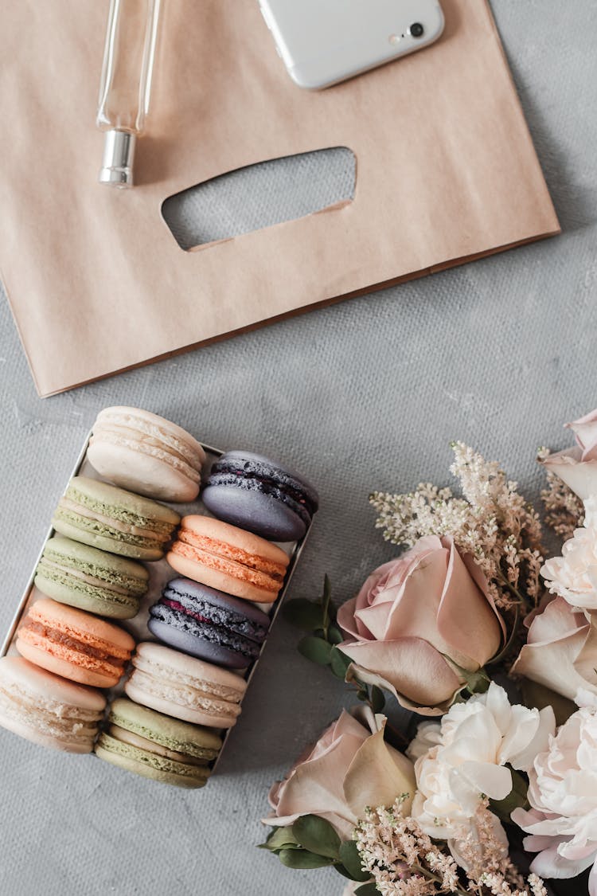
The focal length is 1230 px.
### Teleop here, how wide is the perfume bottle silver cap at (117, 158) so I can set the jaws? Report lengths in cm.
1.2 cm.

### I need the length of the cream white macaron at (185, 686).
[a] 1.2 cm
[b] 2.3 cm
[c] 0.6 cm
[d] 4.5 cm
[d] 4.5 cm

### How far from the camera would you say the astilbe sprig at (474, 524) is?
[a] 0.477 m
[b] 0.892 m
[a] 0.477 m

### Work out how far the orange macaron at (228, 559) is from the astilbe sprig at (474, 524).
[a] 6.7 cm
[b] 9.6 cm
[b] 9.6 cm

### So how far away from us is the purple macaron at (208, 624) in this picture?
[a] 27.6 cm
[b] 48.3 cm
[b] 48.3 cm

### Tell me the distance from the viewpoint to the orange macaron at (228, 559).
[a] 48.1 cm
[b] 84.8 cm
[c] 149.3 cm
[a] 48.1 cm

